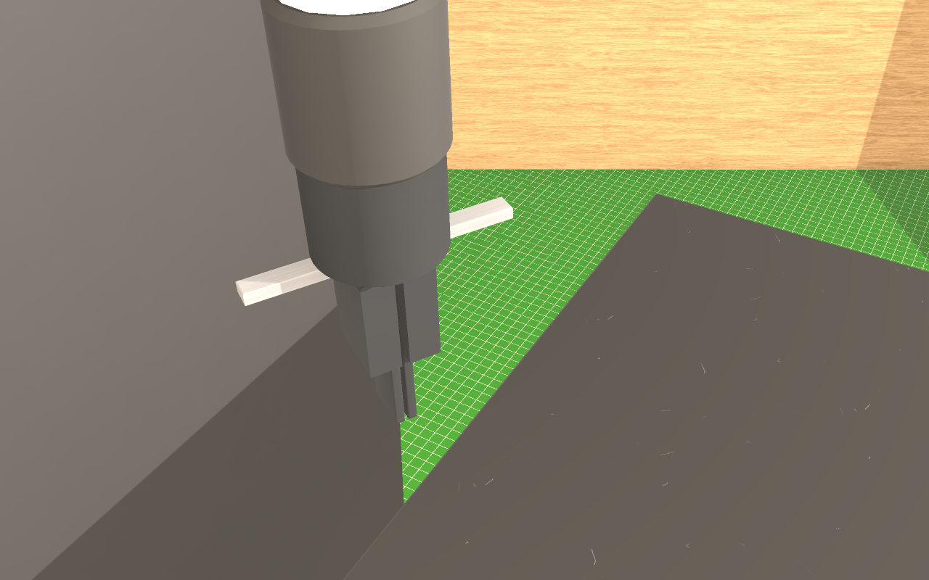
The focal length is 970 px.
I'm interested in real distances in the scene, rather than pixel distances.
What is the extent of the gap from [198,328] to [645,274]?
16.28 inches

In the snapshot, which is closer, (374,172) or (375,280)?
(374,172)

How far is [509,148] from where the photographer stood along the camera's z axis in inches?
102.73

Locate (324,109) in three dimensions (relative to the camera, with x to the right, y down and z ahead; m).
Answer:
(-0.045, -0.059, 0.317)

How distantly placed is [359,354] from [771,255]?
552 millimetres

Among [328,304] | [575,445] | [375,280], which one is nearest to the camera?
[375,280]

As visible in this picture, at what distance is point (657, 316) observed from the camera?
791mm

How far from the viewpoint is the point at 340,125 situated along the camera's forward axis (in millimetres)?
320

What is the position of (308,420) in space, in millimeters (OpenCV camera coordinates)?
(-183, 154, 1146)

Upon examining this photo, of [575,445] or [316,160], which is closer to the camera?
[316,160]

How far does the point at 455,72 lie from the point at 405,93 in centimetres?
221.3

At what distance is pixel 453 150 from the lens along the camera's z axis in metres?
2.612

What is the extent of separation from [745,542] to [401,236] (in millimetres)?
371

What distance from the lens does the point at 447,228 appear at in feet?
1.232

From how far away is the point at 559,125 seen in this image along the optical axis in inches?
101.18

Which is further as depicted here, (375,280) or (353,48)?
(375,280)

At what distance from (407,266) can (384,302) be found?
0.088ft

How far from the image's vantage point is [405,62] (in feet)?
1.018

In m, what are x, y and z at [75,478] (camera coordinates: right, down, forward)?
(-0.331, 0.160, 0.829)

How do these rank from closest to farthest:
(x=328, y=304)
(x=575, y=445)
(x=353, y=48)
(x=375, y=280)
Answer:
(x=353, y=48) → (x=375, y=280) → (x=575, y=445) → (x=328, y=304)

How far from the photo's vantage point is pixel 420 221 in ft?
1.166

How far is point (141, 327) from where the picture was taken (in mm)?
842

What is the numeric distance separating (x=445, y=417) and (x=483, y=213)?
151.7 centimetres
